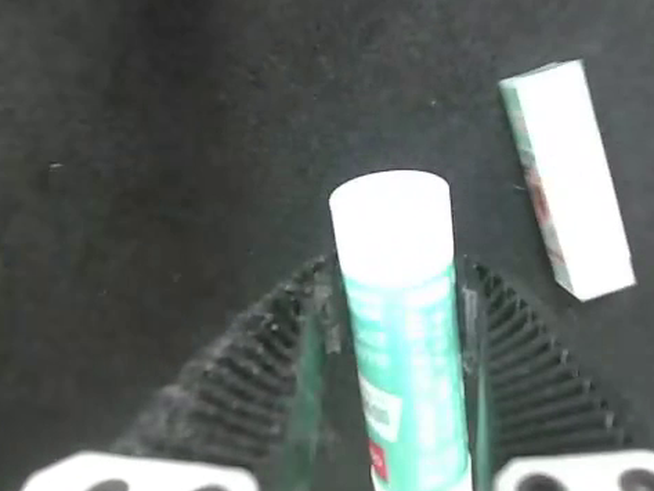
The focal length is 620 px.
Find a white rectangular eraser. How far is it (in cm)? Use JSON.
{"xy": [566, 179], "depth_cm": 18.1}
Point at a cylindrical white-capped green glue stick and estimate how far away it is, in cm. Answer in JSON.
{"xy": [404, 345], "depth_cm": 12.4}
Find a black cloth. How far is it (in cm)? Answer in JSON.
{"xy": [191, 75], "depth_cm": 17.0}
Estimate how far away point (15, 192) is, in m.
0.173
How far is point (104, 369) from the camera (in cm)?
18.5
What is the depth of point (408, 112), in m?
0.178
